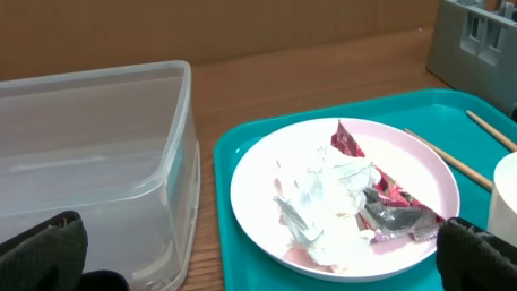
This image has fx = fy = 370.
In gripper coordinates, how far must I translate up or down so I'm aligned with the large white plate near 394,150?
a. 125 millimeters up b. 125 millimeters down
b
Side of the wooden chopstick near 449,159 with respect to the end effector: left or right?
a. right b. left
a
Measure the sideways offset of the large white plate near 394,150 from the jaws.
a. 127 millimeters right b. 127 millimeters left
a
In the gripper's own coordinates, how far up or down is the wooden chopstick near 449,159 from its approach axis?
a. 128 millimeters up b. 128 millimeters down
b
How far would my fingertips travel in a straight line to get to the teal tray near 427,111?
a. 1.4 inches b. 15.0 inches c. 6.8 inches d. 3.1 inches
b
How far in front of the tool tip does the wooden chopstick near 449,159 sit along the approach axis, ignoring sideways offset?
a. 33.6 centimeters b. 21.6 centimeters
b
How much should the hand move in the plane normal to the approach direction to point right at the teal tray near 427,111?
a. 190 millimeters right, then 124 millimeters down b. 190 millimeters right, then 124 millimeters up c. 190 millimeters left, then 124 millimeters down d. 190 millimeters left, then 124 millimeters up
a
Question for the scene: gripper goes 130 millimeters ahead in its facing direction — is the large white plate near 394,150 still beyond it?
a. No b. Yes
b
